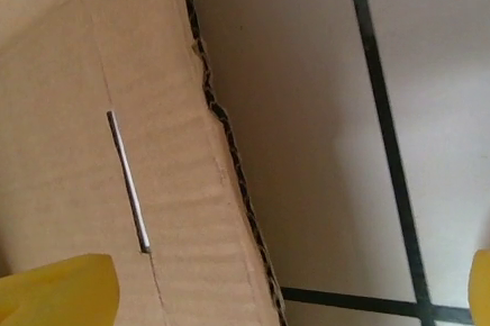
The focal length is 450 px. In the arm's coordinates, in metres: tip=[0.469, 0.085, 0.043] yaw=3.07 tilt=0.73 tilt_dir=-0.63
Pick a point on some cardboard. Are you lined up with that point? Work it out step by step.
Cardboard: pixel (50, 47)
Where the gripper would land if lowered vertically: (356, 234)
Offset right in the picture ≈ -0.152 m
Offset up in the picture ≈ 0.055 m
Picture right, in the arm's axes = (cos(yaw), sin(yaw)) = (cos(3.07), sin(3.07)) = (-0.997, 0.072)
Picture up, in the arm's axes = (-sin(yaw), cos(yaw)) = (-0.072, -0.997)
Move = offset right · picture right + offset up · picture up = -0.152 · (-0.997, 0.072) + 0.055 · (-0.072, -0.997) = (0.148, -0.066) m
New position = tip + move = (0.469, 0.085) + (0.148, -0.066) = (0.617, 0.019) m
Distance to move = √(0.148² + (-0.066)²) = 0.162 m
Lined up (within 0.02 m)? 0.162 ≥ 0.02, so no
